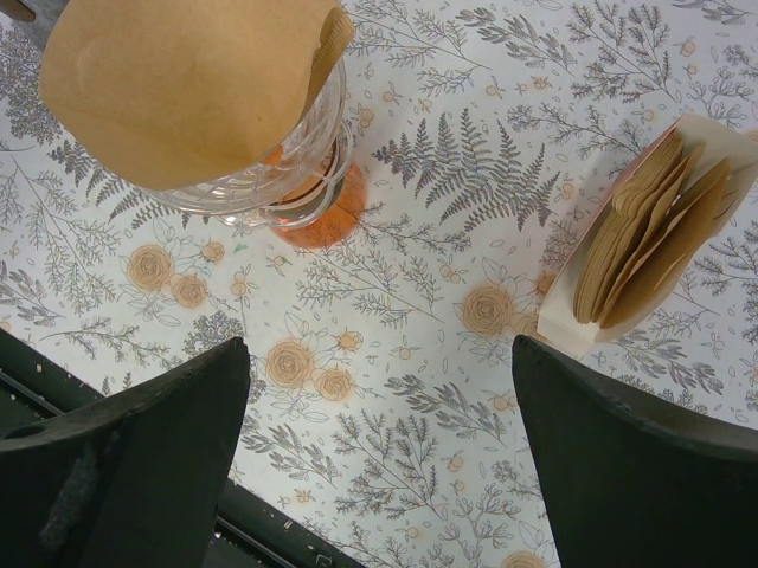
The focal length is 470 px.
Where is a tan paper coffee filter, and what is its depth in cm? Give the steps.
Pixel: (178, 91)
Edge pixels: (40, 94), (316, 94)
Size in pixels = 316 - 40 = 276 px
Actual size ≈ 9.9 cm
Distance = focal length × actual size / size in pixels = 470 × 9.9 / 276 = 16.9 cm
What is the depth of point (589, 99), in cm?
39.3
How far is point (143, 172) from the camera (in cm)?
16.0
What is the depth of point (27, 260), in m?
0.401
